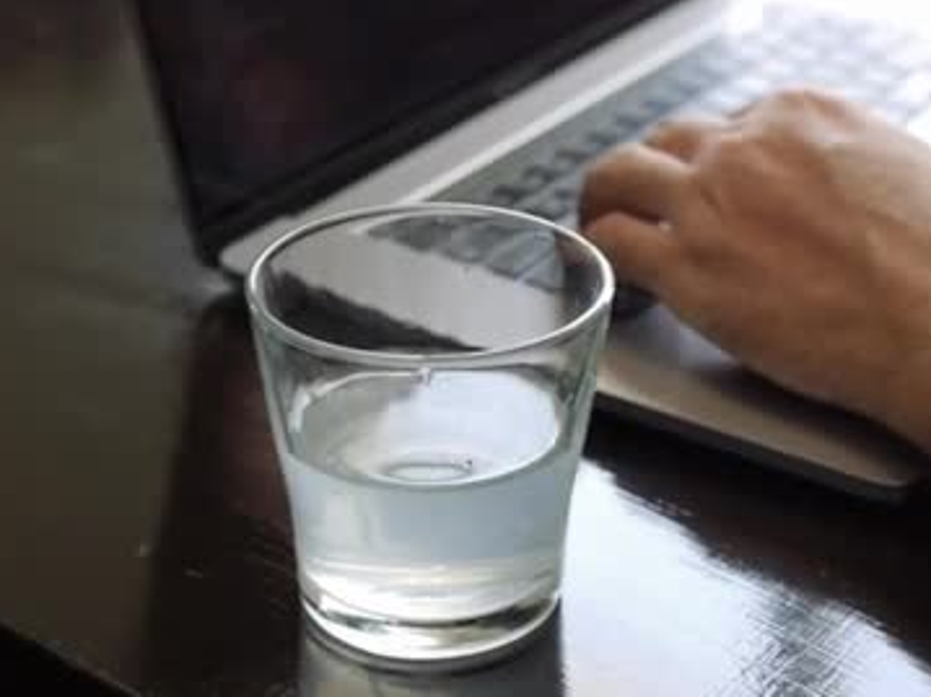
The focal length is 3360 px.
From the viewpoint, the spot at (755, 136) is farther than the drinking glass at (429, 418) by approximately 120 mm.
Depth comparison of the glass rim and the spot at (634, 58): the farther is the spot at (634, 58).
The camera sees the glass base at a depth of 766 mm.
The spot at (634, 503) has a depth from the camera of 833 mm.
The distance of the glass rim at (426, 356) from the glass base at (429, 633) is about 67 mm.
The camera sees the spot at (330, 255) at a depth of 814 mm.
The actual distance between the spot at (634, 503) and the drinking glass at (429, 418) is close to 79 mm.
